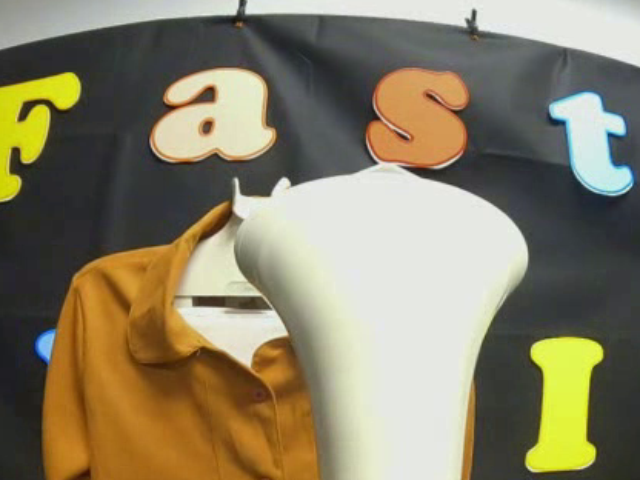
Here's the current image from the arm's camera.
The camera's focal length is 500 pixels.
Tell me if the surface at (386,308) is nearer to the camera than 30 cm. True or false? True.
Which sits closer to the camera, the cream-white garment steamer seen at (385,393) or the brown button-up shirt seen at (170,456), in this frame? The cream-white garment steamer, by the look of it.
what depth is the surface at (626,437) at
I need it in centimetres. Roughly 82.5 cm.
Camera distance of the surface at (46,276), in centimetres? The surface at (46,276) sits about 80.5 cm away.
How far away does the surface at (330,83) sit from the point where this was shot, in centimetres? The depth is 93.9 cm.
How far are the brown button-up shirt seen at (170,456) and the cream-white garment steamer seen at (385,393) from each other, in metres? About 0.381 m.
